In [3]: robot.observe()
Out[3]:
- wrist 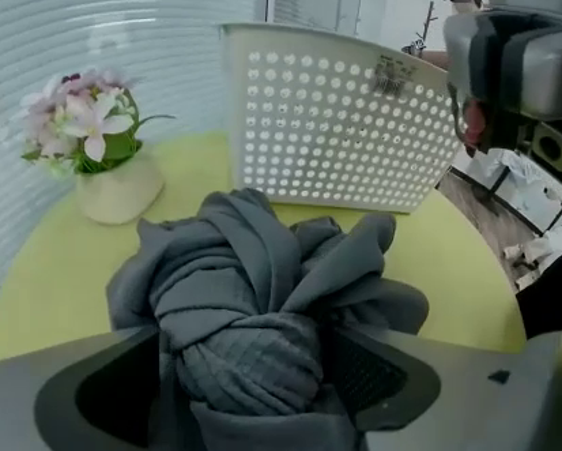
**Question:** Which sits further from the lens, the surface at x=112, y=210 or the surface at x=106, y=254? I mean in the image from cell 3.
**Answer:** The more distant is the surface at x=112, y=210.

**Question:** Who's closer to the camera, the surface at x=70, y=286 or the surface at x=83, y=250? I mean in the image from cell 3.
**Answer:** The surface at x=70, y=286 sits closer.

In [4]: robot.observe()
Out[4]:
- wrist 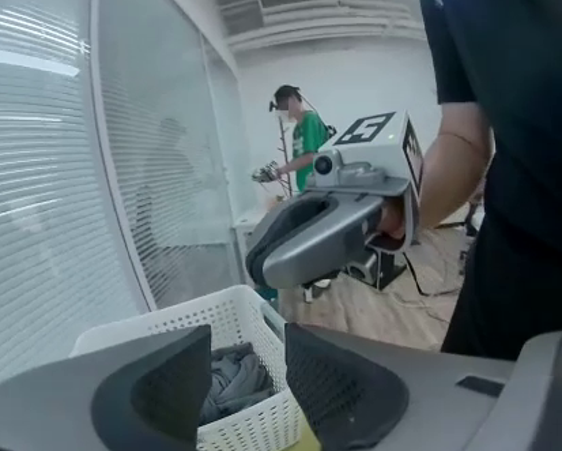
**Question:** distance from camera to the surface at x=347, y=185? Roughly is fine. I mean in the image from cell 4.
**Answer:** Roughly 18 centimetres.

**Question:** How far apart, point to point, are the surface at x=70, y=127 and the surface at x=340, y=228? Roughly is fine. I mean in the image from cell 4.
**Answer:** About 68 centimetres, straight-line.

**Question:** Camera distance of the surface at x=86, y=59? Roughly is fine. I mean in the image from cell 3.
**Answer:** About 21 centimetres.

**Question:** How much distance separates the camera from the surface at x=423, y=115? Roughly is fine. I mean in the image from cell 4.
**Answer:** Roughly 246 centimetres.

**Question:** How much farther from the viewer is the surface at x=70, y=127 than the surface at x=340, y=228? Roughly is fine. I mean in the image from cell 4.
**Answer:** It's 21 centimetres farther away.

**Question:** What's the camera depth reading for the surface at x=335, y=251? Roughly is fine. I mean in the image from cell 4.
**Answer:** Maybe 13 centimetres.

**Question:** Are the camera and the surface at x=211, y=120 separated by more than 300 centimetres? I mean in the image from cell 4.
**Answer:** no

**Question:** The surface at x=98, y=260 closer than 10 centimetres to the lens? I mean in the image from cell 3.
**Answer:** no

